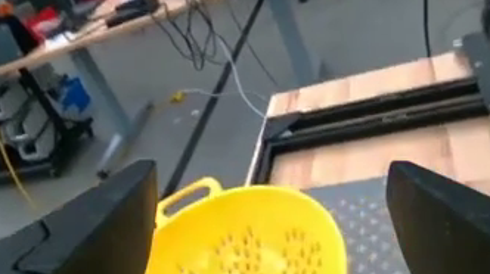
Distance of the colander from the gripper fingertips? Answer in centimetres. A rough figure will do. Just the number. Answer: 24
